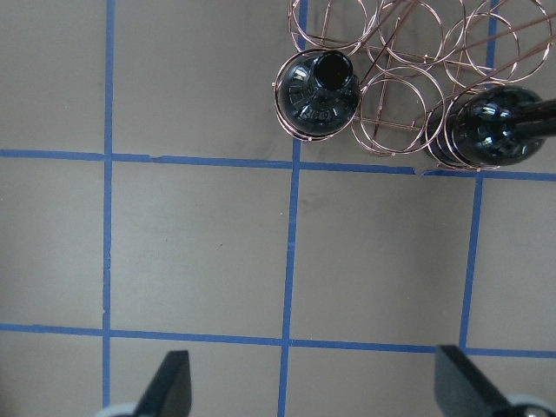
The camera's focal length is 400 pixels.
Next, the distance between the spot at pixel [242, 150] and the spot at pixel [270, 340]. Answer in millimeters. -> about 258 millimeters
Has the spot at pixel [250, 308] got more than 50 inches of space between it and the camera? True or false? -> false
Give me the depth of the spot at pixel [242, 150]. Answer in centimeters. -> about 51.7 centimeters
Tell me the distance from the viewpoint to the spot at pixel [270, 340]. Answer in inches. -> about 21.4 inches
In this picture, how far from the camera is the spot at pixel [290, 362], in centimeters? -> about 54.6 centimeters
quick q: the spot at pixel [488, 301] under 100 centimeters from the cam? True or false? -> true
